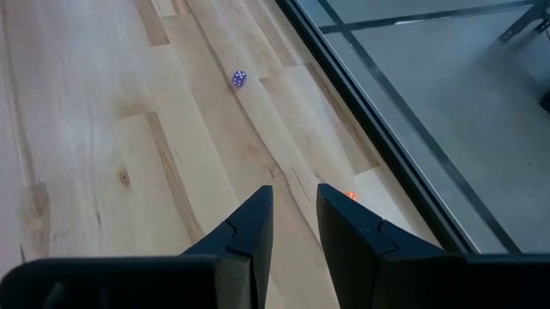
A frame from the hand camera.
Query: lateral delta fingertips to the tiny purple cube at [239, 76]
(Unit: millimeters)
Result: Roughly 52 mm left.
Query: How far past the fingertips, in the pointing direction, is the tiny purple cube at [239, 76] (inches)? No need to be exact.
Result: Around 10 in to go.
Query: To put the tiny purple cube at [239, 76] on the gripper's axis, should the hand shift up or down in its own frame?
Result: Move up.
